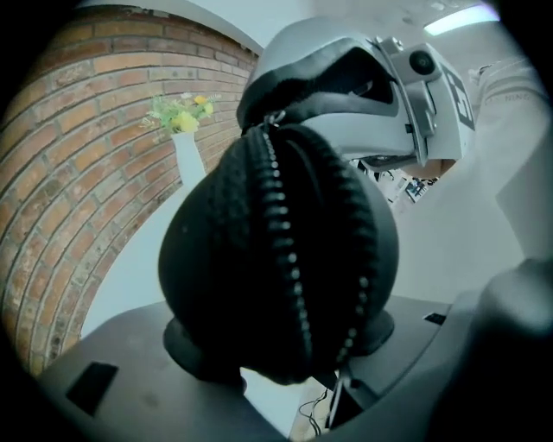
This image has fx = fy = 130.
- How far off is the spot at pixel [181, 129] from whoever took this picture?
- 10.9 inches
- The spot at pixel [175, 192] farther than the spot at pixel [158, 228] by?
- 4.3 inches
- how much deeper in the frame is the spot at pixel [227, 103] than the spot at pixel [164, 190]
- 6.4 inches
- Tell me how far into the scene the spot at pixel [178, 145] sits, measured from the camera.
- 12.4 inches
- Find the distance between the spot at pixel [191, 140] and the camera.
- 13.2 inches
